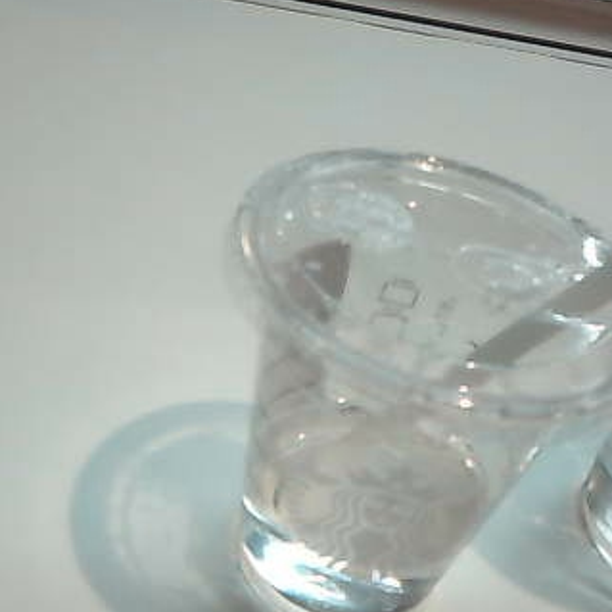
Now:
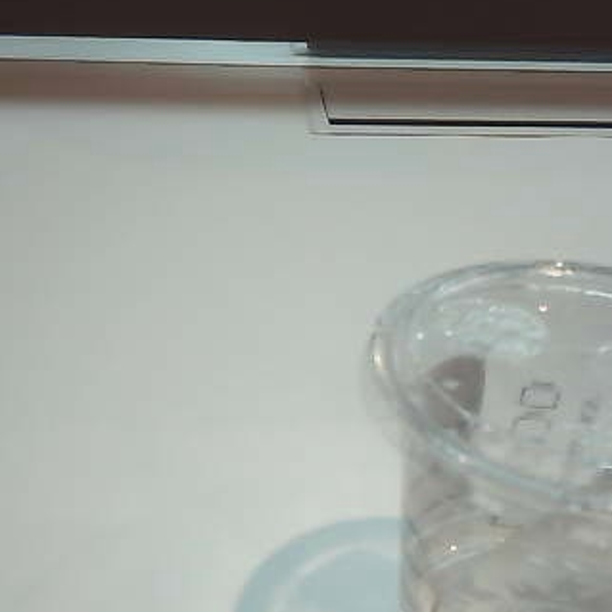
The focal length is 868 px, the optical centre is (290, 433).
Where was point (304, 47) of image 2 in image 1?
out of view
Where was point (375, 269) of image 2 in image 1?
[250, 150]
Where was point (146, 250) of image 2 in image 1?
[5, 95]
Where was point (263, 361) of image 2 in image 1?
[126, 232]
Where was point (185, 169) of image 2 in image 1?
[55, 12]
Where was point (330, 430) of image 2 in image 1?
[190, 311]
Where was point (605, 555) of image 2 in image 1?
[441, 447]
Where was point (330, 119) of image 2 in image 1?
out of view
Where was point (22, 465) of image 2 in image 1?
out of view
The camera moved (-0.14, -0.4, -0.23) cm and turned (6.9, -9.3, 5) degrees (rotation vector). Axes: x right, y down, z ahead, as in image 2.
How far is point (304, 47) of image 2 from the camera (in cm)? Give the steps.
Same point in image 1: out of view, so can't triangulate
Estimated depth ≈ 75.0 cm
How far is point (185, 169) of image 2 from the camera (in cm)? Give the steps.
Same point in image 1: (55, 12)
Lens distortion: small
With the camera's turn undone = (55, 12) rotated by (-6.9, 9.3, -5) degrees = (180, 160)
Parallax in y = 160 - 169 = -9 px, too small to triangulate
Estimated depth ≈ 54.7 cm
